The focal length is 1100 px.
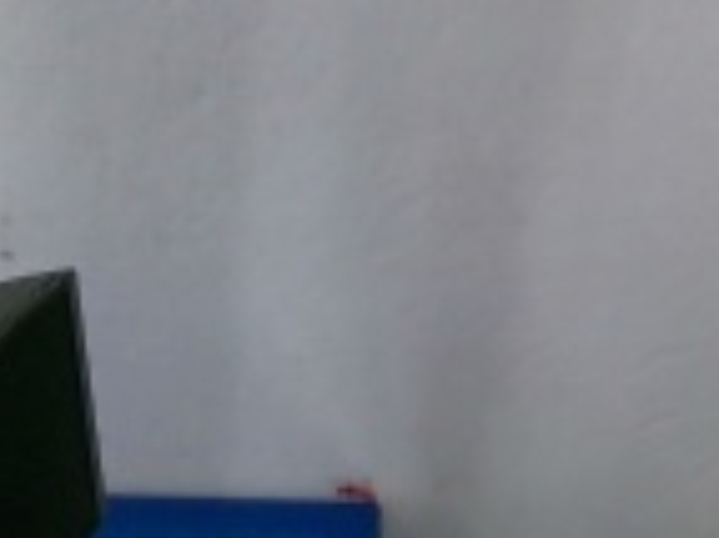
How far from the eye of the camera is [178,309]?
9.59 inches

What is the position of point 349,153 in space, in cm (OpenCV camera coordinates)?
(-0.1, -2.4, 23.0)

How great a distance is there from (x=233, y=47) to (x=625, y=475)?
0.423 feet

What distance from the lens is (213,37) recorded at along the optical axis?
0.225 m

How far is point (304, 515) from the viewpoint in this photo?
9.74 inches

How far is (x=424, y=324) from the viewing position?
24.1 cm

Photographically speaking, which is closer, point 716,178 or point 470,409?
point 716,178

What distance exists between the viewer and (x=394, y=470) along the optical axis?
0.827 ft

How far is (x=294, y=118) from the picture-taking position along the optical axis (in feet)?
0.751

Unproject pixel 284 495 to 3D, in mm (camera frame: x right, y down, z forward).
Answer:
(-17, 53, 256)

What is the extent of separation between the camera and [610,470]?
0.248 metres

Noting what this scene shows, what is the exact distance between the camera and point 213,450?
0.253 metres

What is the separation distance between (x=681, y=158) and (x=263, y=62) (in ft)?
0.290

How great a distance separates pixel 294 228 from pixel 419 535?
0.080m

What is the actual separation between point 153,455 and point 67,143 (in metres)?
0.073

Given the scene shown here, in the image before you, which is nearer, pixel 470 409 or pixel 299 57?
pixel 299 57

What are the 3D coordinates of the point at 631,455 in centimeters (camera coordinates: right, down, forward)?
(6.3, 4.3, 24.7)

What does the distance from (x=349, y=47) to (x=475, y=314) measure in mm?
63

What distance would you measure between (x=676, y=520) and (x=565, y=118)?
100 mm

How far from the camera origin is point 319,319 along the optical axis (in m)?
0.242
